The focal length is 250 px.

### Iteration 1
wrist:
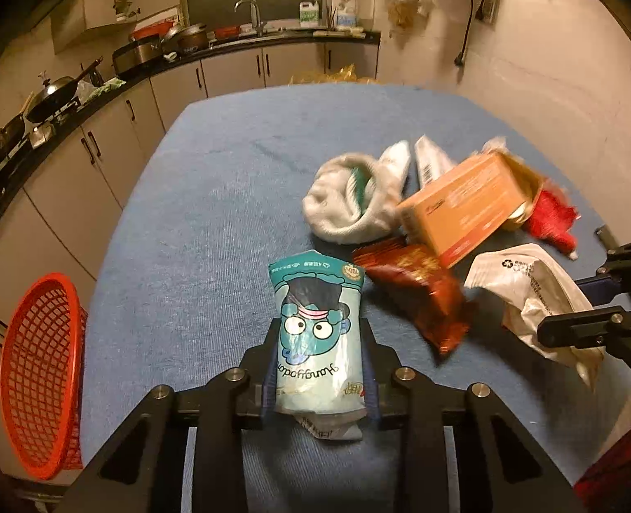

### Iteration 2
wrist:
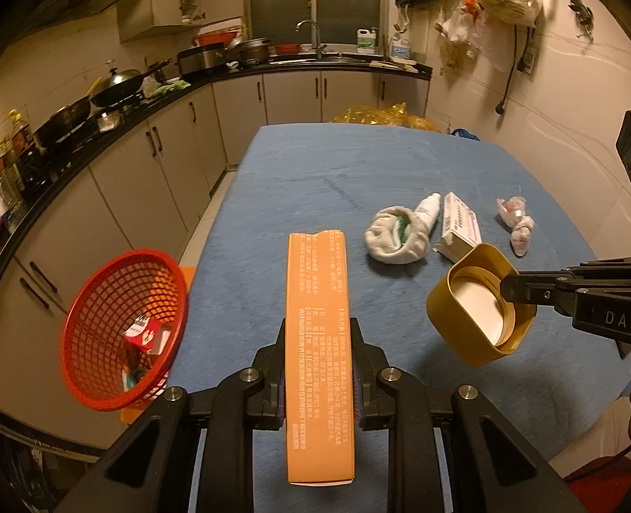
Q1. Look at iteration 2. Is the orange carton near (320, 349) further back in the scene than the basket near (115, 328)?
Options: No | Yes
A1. No


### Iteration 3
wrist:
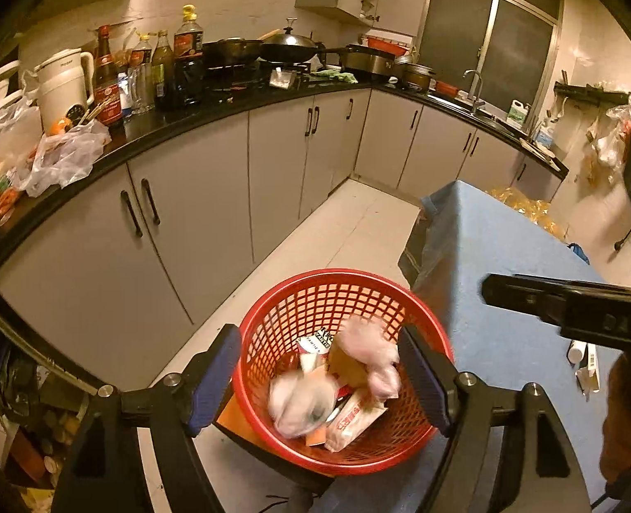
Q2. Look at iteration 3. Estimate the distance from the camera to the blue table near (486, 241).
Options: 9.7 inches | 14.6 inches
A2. 14.6 inches


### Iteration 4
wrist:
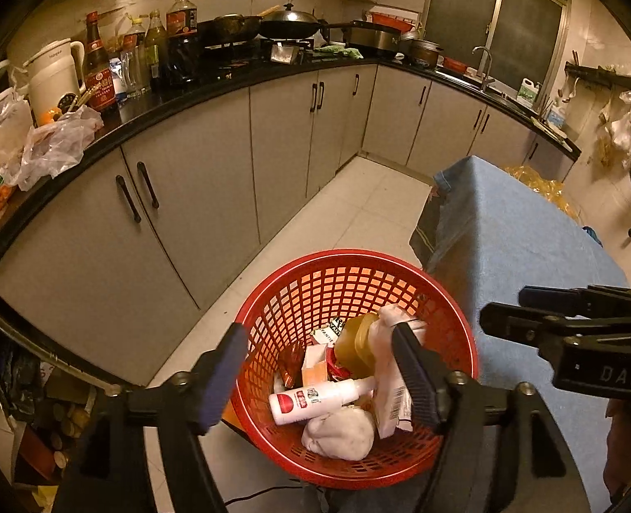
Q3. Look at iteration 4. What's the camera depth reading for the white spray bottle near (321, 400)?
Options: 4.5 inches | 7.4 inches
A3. 7.4 inches

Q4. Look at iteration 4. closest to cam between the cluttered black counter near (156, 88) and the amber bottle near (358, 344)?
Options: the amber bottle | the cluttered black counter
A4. the amber bottle

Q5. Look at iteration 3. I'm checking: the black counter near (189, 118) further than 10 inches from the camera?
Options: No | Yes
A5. Yes

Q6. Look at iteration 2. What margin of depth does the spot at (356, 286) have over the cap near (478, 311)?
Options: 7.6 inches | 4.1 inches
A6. 4.1 inches

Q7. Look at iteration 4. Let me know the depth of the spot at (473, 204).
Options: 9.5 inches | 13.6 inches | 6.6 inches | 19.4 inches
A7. 13.6 inches

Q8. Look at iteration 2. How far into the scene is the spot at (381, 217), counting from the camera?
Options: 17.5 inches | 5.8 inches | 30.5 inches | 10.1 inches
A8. 10.1 inches

